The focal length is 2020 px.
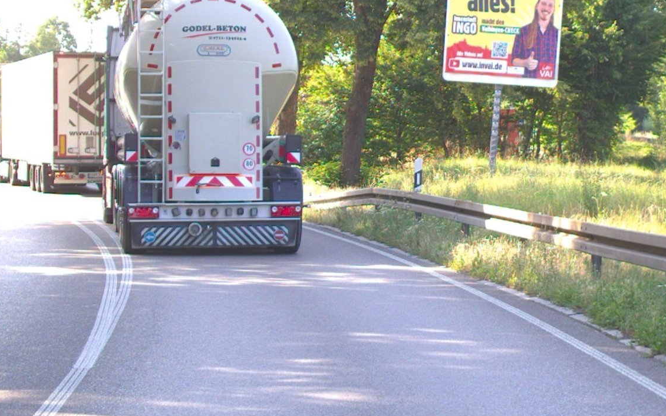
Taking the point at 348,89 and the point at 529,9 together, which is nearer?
the point at 529,9

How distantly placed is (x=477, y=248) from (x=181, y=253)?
15.1 feet

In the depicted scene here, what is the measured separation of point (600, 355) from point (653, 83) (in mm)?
50517

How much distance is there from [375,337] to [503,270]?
300 inches

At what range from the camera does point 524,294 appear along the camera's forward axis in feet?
68.7

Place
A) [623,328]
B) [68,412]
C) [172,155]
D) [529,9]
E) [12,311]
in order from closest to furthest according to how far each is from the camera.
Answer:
1. [68,412]
2. [623,328]
3. [12,311]
4. [172,155]
5. [529,9]

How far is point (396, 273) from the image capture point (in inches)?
955

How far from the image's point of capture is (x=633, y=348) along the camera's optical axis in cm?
1538

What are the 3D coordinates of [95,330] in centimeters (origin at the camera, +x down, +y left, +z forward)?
(99, 193, 1652)

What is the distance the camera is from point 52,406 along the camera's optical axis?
1178 cm

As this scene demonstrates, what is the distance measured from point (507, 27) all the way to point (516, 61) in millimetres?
755

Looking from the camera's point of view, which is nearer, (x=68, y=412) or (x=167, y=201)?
(x=68, y=412)

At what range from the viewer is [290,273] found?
24.1 metres

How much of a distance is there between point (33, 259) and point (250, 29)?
439cm

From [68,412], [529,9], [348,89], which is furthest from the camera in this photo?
[348,89]

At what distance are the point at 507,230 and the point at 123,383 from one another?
50.5 feet

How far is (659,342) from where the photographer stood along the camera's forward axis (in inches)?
598

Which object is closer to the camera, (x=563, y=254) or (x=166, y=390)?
(x=166, y=390)

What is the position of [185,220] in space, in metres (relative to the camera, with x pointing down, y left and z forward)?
(0.17, 2.00, 27.54)

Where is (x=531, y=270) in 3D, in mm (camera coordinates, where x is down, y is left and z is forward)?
(689, -2198, 22353)

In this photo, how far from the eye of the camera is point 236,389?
41.6ft

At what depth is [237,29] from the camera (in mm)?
27943

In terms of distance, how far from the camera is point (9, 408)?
11.8 m
